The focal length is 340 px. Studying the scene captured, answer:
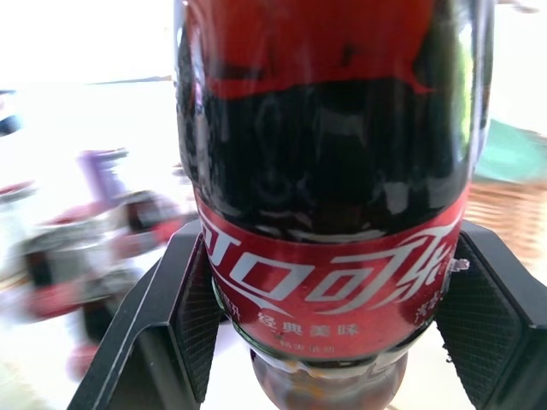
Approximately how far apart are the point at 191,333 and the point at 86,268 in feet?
0.783

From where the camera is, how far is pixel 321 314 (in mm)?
57

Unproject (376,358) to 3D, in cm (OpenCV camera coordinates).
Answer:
(2.0, 2.9, 6.3)

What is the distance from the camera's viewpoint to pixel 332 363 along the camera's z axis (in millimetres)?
62

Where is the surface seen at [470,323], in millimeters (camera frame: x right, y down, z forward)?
(39, 23, 65)

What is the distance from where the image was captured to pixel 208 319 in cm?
7.0

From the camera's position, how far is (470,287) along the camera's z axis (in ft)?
0.216

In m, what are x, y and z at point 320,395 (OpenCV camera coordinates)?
(0.011, 0.040, 0.069)

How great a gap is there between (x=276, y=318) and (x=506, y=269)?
44 millimetres

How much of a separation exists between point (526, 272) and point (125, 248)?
0.956ft

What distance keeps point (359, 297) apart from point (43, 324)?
271mm

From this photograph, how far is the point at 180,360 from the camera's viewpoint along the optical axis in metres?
0.060

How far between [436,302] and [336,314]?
2.3 centimetres

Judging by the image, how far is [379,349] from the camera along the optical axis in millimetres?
62

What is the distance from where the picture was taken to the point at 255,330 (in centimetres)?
6.3

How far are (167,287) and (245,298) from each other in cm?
1.5

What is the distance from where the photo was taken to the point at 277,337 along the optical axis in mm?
61

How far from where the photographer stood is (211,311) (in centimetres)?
7.2
